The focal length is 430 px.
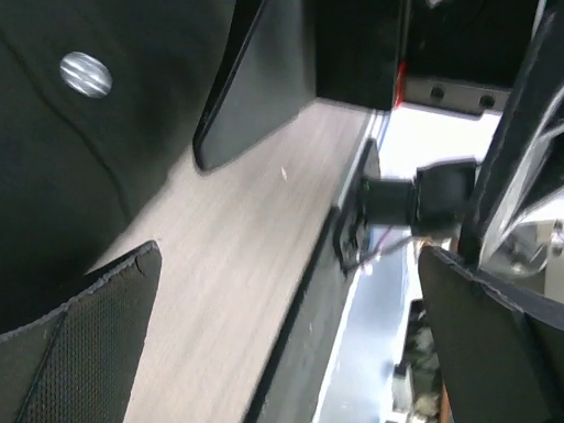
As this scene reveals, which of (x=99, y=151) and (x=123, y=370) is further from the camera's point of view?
(x=99, y=151)

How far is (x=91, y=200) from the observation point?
0.579 ft

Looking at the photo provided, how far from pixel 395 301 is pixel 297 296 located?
1.582ft

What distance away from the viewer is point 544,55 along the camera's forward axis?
0.347 feet

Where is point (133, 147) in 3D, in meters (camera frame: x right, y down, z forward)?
(-0.066, -0.029, 0.195)

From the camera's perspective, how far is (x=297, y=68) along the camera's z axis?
0.178m

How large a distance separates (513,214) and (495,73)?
2.54 inches

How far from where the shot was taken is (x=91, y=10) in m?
0.168

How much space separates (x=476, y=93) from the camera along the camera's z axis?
16.7 centimetres

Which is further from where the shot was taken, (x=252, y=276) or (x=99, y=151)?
(x=252, y=276)

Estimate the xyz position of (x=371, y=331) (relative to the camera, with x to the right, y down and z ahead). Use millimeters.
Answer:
(133, 179, 643)

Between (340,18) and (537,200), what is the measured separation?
104mm

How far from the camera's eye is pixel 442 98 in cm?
17.7

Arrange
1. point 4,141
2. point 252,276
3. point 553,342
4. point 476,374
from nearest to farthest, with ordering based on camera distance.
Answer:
point 553,342, point 476,374, point 4,141, point 252,276

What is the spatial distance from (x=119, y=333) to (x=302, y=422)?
33.0 cm

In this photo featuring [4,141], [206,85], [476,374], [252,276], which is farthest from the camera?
[252,276]

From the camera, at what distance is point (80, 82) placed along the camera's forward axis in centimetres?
16.6

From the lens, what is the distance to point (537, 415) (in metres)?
0.077

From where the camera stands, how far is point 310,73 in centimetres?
18.8

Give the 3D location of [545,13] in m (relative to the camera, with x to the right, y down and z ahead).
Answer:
(0.070, -0.052, 0.108)

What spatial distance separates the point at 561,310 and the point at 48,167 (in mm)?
162

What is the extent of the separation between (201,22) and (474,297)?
20.5 centimetres
